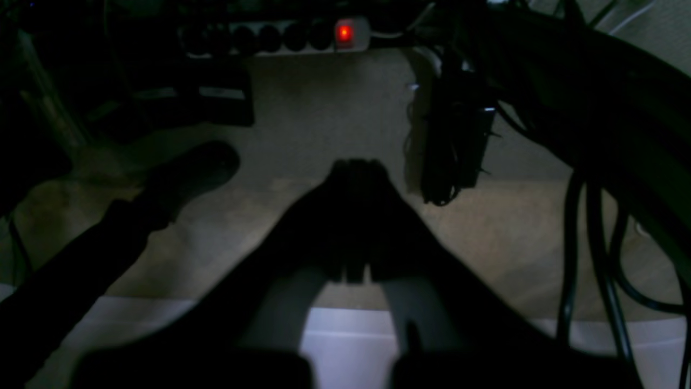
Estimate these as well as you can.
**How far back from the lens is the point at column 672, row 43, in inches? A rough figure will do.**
11

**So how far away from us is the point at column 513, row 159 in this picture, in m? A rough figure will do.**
0.38

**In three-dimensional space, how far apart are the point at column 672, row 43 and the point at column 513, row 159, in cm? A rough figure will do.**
18

